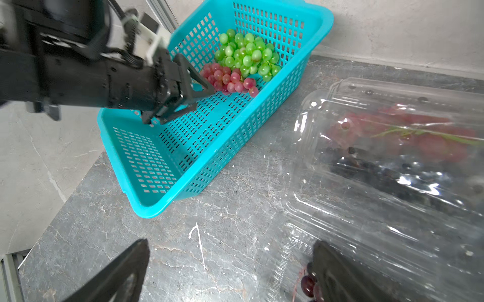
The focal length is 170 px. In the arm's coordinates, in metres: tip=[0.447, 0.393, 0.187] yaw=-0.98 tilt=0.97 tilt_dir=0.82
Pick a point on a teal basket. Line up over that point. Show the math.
Teal basket: pixel (167, 159)
Going straight down, the gripper lands at: (271, 245)
Gap right in the image ≈ -0.191 m
Gap up in the image ≈ 0.140 m
Image right, in the arm's axes = (cos(yaw), sin(yaw)) = (cos(-0.98), sin(-0.98)) = (0.557, -0.830)
Image up, in the arm's axes = (-sin(yaw), cos(yaw)) = (0.830, 0.557)
Move = gap right * image right + gap up * image up = -0.191 * (0.557, -0.830) + 0.140 * (0.830, 0.557) = (0.010, 0.237) m
New position = tip + move = (0.447, 0.393) + (0.010, 0.237) = (0.457, 0.630) m
Length of the move = sqrt(0.010^2 + 0.237^2) = 0.237 m
Lined up already (within 0.02 m)? 0.237 >= 0.02, so no
